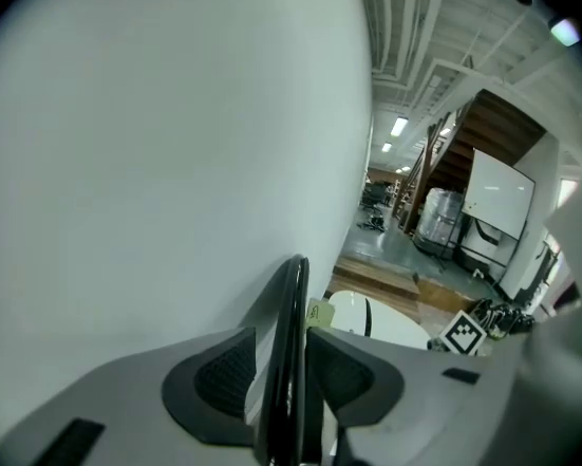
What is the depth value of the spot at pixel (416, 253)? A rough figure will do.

Looks like 237cm.

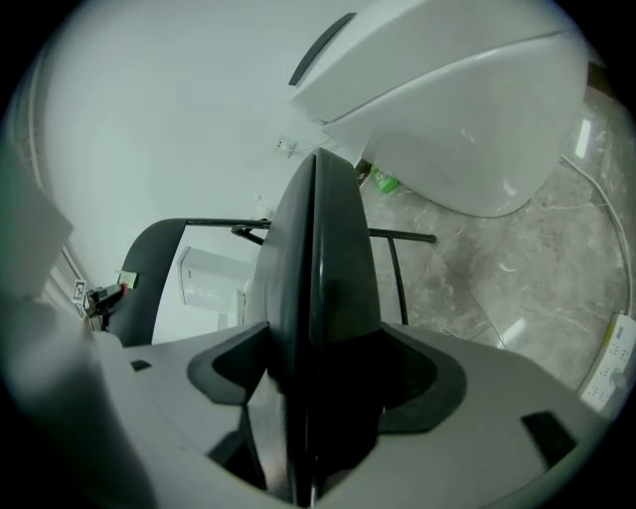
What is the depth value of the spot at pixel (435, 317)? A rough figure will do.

Looks like 34cm.

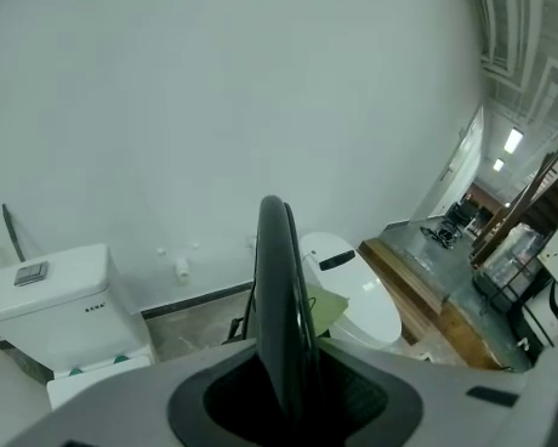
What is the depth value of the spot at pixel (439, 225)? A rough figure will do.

Looks like 323cm.

